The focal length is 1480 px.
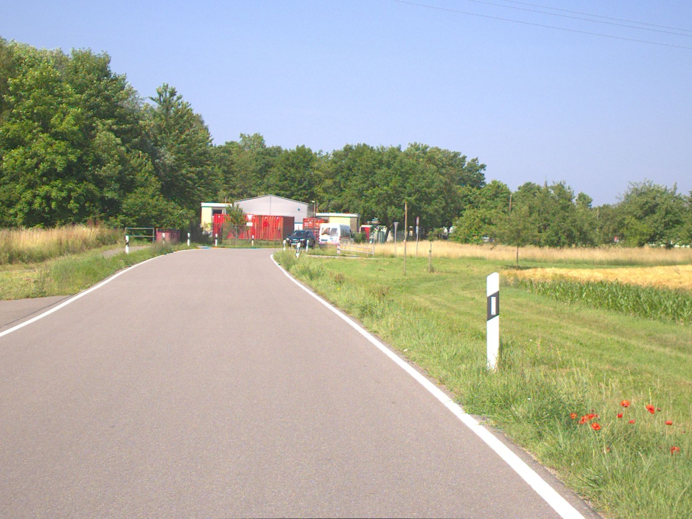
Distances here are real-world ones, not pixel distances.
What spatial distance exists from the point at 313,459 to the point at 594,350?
65.3 feet

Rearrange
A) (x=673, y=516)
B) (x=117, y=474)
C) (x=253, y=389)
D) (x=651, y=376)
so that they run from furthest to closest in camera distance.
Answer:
(x=651, y=376)
(x=253, y=389)
(x=117, y=474)
(x=673, y=516)

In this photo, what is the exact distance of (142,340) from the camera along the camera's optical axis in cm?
2081

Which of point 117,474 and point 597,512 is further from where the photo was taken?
point 117,474

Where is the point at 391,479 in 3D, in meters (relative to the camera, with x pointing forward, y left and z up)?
(9.18, -0.28, -1.36)

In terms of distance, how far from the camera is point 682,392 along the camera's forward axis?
21.2 metres

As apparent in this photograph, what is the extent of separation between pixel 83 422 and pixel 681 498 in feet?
19.1

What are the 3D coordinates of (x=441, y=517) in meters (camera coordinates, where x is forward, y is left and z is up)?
(8.04, -0.52, -1.39)

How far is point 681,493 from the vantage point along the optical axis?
7.67m

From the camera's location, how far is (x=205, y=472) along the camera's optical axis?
950cm

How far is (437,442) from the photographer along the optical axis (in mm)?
11000

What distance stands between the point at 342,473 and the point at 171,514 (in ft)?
5.92

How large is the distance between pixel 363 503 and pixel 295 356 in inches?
400

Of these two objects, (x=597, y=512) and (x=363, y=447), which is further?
(x=363, y=447)

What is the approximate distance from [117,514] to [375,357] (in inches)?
421

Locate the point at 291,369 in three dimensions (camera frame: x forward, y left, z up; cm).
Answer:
(1679, 62, -124)

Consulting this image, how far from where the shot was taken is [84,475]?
9384 mm

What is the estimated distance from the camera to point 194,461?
9946 mm

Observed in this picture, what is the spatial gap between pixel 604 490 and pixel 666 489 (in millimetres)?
402

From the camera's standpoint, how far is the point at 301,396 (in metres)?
14.0

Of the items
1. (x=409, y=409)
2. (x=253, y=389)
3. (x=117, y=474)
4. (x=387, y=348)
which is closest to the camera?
(x=117, y=474)

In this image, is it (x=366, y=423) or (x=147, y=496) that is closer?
(x=147, y=496)

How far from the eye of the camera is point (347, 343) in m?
20.7
